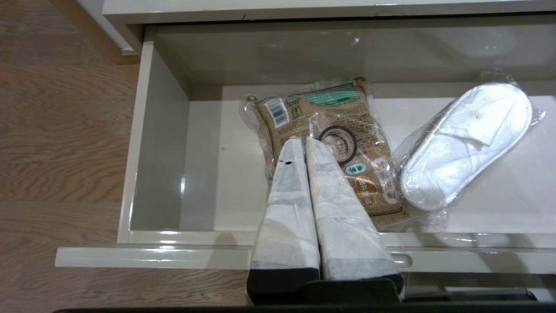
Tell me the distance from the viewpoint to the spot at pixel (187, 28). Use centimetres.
about 37.8 cm
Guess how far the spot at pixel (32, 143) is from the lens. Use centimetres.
about 99.1 cm
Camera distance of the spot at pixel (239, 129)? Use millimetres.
about 523 mm
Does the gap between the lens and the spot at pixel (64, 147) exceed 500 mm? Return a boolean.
true
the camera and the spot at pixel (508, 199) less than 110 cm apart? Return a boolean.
true
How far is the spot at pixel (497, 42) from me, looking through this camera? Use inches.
about 15.6 in
